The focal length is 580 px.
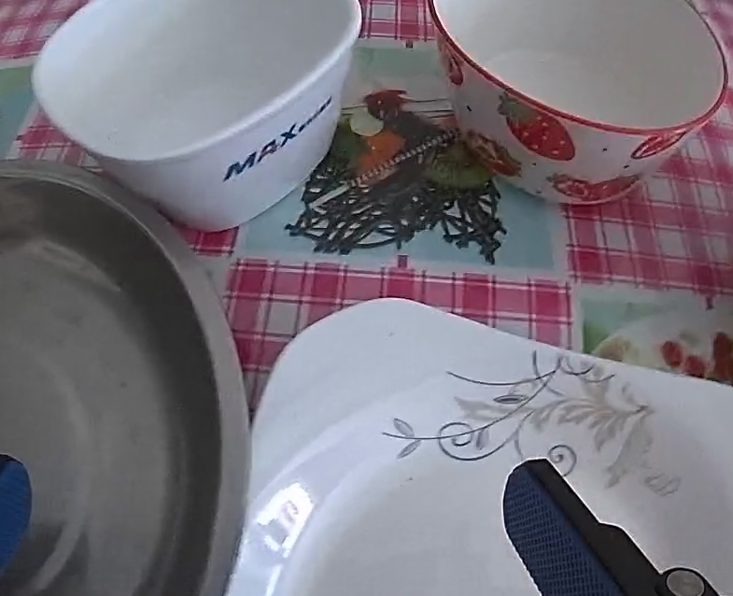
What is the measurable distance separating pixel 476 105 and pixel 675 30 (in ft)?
0.32

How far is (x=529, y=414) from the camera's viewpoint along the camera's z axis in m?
0.17

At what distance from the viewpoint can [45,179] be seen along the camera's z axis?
18.5cm

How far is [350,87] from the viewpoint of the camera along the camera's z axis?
0.797ft

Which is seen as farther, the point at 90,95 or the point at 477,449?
the point at 90,95

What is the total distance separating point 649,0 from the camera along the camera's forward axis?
0.19m

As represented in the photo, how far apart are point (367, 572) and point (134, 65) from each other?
21.2 cm

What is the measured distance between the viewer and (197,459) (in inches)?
6.31

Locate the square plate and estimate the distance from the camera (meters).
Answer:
(486, 568), 0.153 meters

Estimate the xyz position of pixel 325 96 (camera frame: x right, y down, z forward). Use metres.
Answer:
(-0.012, -0.064, 0.174)

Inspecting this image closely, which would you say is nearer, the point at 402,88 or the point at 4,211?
the point at 4,211

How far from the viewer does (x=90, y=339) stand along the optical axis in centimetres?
18.9

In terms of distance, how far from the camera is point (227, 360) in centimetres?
15.3

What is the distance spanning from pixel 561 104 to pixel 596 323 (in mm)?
96

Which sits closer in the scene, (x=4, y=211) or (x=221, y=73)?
(x=4, y=211)

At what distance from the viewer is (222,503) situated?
0.14 m

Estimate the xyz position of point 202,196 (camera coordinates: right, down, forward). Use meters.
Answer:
(-0.052, -0.033, 0.178)

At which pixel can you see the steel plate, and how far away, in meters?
(28, 381), 0.182 meters

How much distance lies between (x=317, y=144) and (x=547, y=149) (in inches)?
3.18
